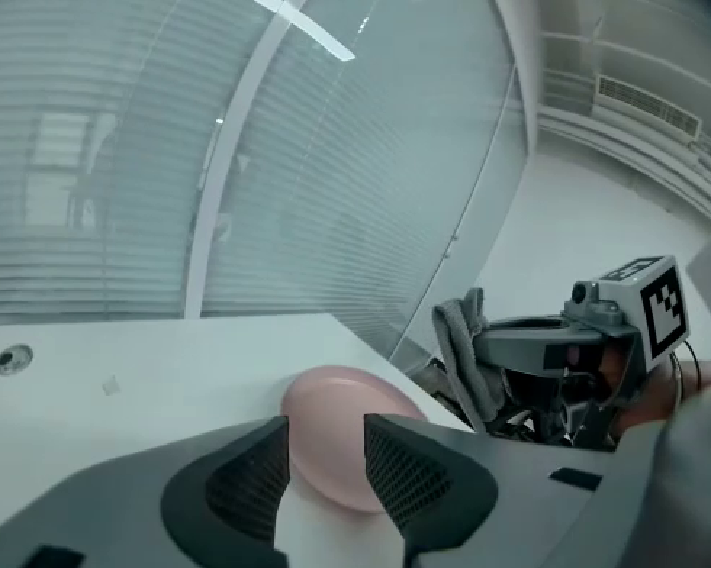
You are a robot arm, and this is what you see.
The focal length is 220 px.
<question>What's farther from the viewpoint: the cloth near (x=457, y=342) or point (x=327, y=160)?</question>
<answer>Point (x=327, y=160), it's more distant.</answer>
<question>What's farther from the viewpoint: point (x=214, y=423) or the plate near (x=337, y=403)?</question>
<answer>The plate near (x=337, y=403), it's more distant.</answer>
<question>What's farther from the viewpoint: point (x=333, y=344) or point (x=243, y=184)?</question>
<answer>Point (x=333, y=344), it's more distant.</answer>
